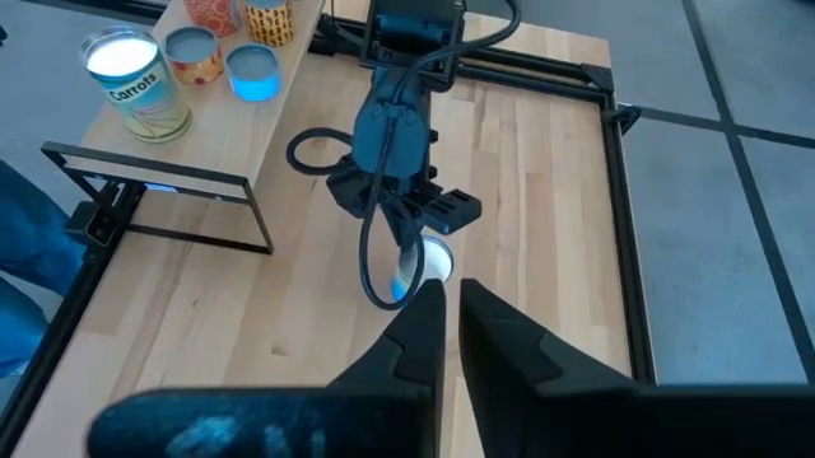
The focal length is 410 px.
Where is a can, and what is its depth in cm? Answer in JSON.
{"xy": [120, 52], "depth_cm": 39.1}
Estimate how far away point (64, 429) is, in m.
0.454
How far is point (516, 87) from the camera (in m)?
0.781
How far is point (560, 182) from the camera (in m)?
0.692
